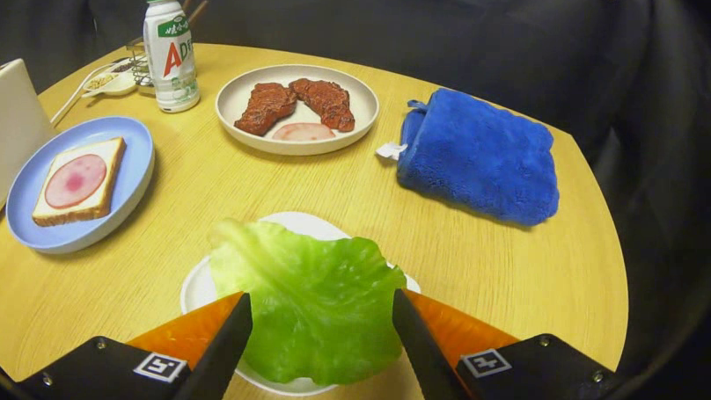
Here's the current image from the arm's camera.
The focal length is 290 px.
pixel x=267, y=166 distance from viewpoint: 0.280 m
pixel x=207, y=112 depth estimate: 0.331 m
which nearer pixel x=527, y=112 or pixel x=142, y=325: Pixel x=142, y=325
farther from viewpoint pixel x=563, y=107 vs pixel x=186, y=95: Pixel x=563, y=107
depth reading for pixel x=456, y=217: 0.280 m
